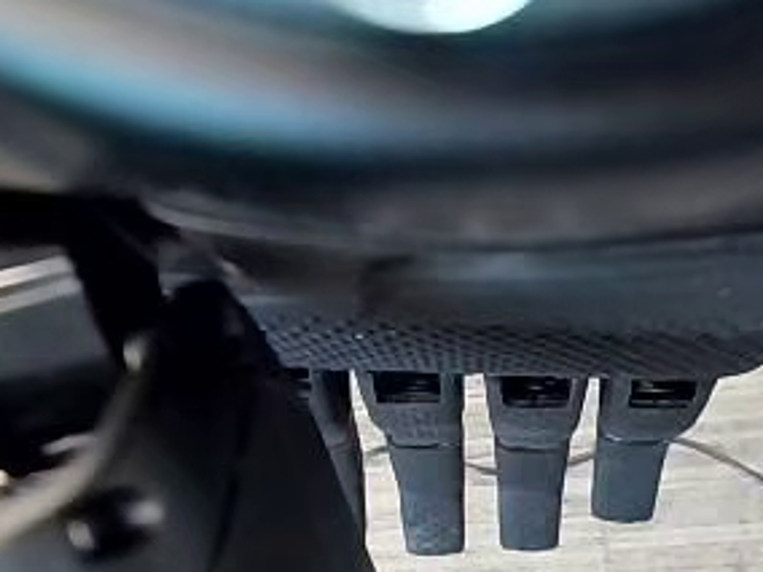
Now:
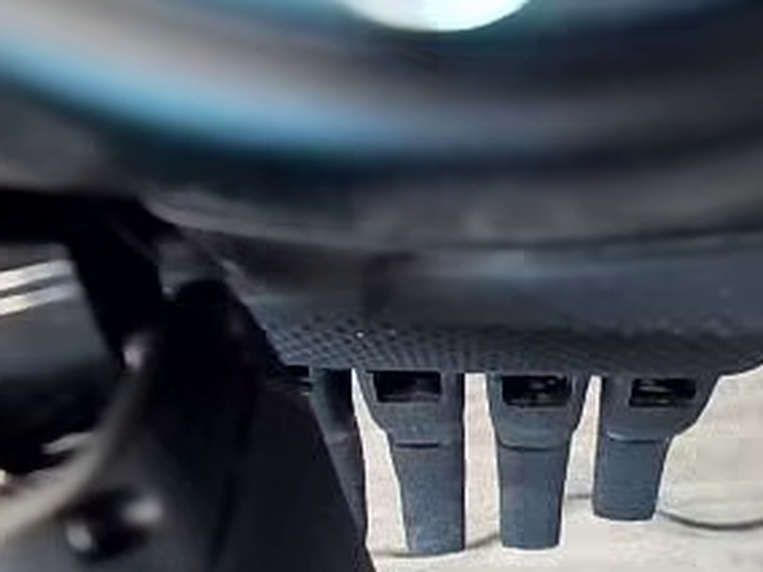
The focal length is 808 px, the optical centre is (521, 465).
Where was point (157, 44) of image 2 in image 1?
moved
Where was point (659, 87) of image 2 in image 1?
on the gripper
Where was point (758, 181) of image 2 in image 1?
on the gripper
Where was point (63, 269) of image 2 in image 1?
on the gripper
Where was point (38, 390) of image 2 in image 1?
on the gripper
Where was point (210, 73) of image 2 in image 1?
moved
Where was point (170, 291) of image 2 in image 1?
on the gripper
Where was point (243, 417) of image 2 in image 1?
on the gripper
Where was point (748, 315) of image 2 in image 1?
on the gripper
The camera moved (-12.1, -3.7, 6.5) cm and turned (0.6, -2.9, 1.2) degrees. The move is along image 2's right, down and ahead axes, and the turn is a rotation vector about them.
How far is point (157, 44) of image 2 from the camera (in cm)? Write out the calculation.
Same point in image 1: it moved, so can't triangulate
Depth by eye ~ 4.1 cm
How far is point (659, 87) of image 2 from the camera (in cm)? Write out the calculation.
Same point in image 1: it moves with the camera, so can't triangulate
Depth by eye ~ 4.4 cm
